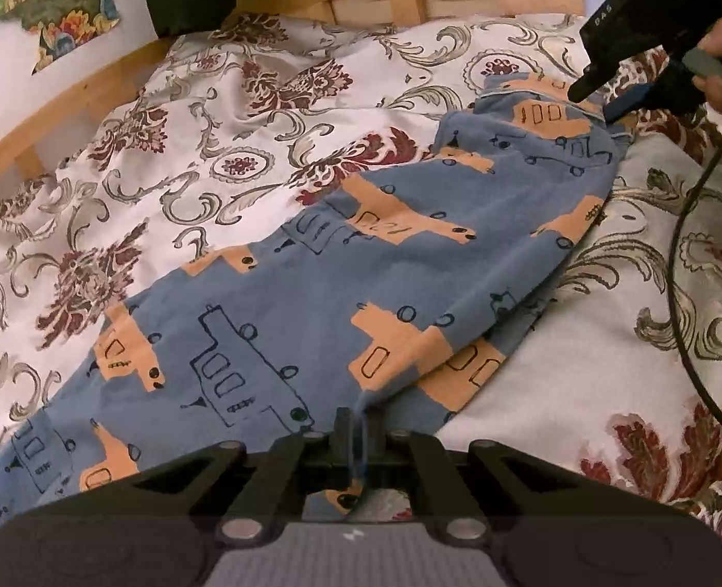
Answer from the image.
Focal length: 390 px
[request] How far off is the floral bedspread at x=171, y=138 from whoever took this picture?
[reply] 47.5 cm
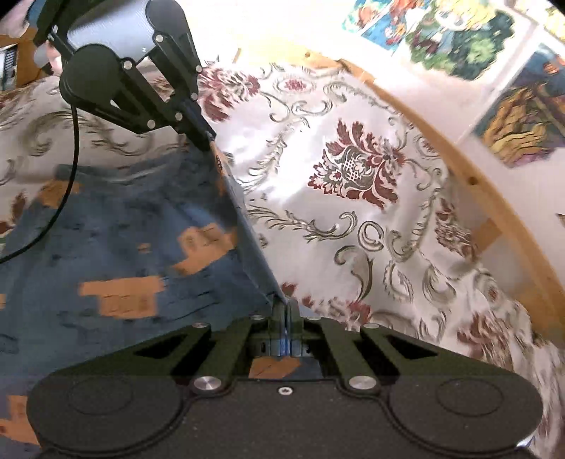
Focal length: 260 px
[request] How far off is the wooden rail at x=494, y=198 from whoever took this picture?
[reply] 43.0 cm
